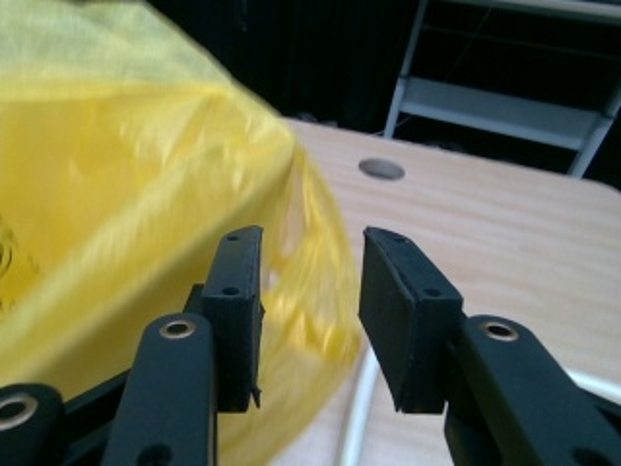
Input: Taking depth into account, what's the distance between pixel <431, 123> and pixel <511, 338>? I need it in centimeters.
Output: 211.4 cm
Input: How far is pixel <173, 402> from where the picture was taken? I need it in centimeters.
Output: 5.0 cm
Input: Determine whether pixel <358, 82> is positioned at a distance of less than 82 cm from the camera. Write 1 for yes and 0 for no.
Output: 0
Input: depth check: pixel <559, 41> vs pixel <35, 111>, which is farther
Output: Pixel <559, 41>
Input: Work out how far pixel <431, 123> is from the camera's viewpoint. I need it in centimeters.
Output: 204.1 cm
Input: Can you tell how far pixel <511, 338> is from the camera? I need it in centimeters.
Output: 6.8 cm
Input: At what distance from the camera does pixel <396, 175> appear? I need it in centimeters.
Output: 45.0 cm
Input: Pixel <173, 402> and pixel <358, 82>: distance? I need it in centimeters.
Output: 203.5 cm
